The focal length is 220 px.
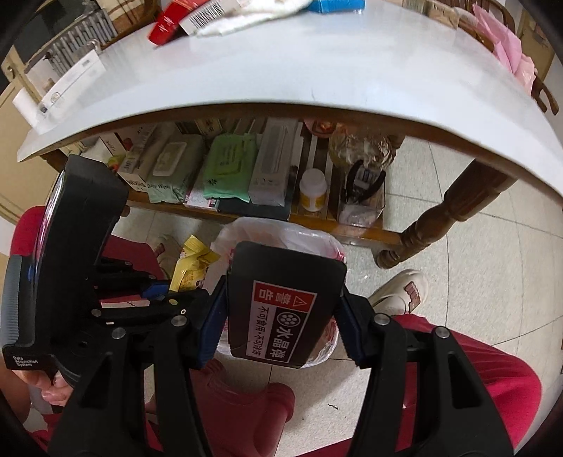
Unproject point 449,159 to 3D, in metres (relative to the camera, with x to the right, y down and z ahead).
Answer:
(0.671, -0.267, 0.643)

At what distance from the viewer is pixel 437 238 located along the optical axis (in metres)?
0.30

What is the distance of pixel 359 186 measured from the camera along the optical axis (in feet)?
1.19

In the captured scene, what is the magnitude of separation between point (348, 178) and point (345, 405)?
0.56m

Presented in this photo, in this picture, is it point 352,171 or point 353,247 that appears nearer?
point 352,171

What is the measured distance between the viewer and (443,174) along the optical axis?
0.62m

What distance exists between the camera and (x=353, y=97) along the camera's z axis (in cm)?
7.8

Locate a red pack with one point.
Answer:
(165, 24)

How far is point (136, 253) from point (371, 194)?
0.47m

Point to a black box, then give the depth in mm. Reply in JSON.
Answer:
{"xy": [285, 302], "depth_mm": 96}

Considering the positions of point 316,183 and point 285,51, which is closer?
point 285,51

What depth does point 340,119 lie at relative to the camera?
89 mm

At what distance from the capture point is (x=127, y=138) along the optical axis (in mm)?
434

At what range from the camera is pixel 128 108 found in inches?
3.94

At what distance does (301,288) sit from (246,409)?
0.38 meters

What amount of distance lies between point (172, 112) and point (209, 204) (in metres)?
0.35

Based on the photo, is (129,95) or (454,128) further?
(129,95)

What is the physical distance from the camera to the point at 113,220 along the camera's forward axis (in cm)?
6.3

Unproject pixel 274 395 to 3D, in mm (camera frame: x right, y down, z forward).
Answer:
(-16, 390, 384)
